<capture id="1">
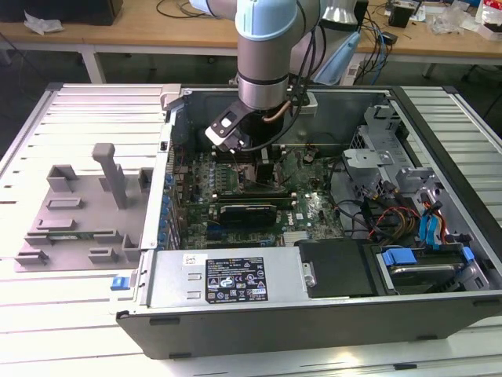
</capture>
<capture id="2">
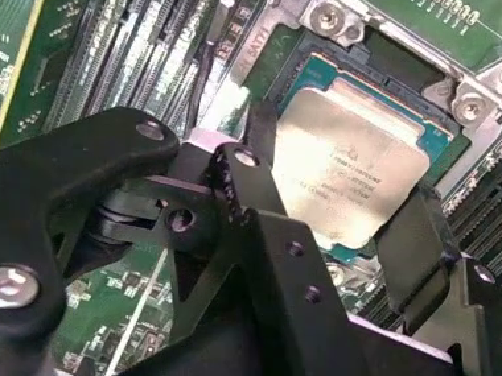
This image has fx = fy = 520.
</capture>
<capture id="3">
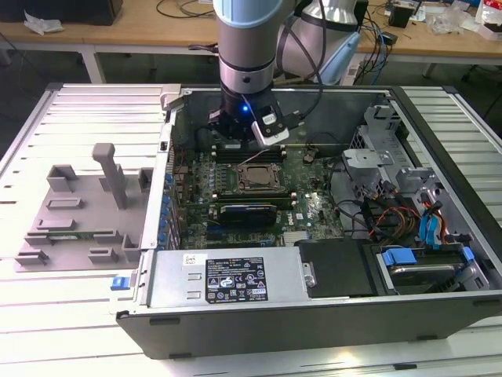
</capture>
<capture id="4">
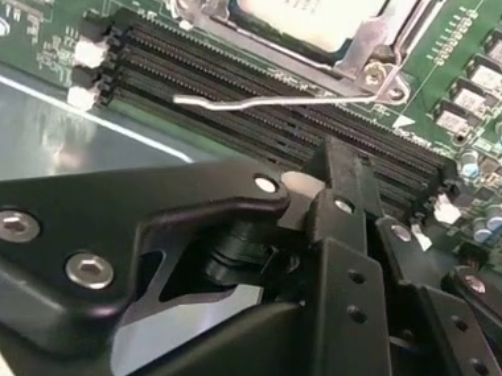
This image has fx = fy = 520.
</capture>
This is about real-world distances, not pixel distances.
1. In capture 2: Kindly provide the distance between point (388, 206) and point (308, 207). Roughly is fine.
0.02 m.
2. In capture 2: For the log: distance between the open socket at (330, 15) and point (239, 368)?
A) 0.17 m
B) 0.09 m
B)
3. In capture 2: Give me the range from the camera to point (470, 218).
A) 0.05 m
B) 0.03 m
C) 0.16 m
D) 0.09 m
C)
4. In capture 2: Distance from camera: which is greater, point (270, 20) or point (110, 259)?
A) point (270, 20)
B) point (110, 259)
A)
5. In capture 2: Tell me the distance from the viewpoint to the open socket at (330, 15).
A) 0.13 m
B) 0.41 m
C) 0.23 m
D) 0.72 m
A)
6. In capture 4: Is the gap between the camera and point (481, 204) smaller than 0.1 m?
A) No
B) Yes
A)
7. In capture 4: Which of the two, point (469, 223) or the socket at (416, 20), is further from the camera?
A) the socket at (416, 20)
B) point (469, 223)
B)
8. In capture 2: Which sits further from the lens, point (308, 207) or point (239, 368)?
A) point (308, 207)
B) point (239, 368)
A)
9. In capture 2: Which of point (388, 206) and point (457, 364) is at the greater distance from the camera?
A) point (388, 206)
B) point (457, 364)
A)
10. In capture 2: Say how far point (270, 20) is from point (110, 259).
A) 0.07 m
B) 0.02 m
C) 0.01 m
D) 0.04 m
A)
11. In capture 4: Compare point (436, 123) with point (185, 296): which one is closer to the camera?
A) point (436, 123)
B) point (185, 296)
B)
